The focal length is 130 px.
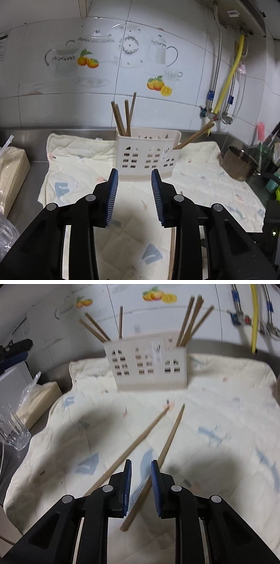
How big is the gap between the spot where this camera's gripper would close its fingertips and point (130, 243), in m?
0.188

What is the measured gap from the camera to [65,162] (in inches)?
14.05

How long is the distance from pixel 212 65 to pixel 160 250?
0.655m

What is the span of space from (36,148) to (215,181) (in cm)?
64.8

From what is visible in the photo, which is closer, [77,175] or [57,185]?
[57,185]

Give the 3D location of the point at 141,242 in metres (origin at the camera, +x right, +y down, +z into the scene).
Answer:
(0.004, 0.208, 0.209)

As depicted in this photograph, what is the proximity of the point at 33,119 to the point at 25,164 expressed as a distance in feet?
0.478

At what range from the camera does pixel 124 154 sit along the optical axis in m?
0.336

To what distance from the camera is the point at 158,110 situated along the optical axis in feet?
1.525

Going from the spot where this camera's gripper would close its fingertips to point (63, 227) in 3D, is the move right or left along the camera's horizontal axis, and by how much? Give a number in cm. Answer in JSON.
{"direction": "left", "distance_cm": 4.0}

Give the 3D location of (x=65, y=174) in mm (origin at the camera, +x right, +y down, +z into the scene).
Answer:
(-208, 99, 320)

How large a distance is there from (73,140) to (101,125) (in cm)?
10.6

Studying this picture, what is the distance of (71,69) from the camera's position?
1.008 ft

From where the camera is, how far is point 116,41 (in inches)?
12.22

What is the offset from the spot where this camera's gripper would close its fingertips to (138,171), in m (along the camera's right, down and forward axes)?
(0.001, 0.054, 0.238)

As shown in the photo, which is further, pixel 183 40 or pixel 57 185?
pixel 183 40

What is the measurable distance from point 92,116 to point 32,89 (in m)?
0.224

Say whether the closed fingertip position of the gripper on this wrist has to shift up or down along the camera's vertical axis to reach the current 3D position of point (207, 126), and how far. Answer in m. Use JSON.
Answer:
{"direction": "up", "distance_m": 0.068}

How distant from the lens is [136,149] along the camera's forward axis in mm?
333

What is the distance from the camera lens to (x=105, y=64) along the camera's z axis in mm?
337

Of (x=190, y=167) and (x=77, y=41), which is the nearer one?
(x=77, y=41)

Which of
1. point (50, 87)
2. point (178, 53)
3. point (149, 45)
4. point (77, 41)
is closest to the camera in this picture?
point (77, 41)

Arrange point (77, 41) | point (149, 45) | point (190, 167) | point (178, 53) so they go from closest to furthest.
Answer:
point (77, 41), point (149, 45), point (178, 53), point (190, 167)

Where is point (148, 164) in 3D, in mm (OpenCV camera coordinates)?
(25, 68, 366)

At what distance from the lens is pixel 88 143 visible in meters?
0.377

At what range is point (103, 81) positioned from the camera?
35.9 cm

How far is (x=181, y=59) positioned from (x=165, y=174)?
404mm
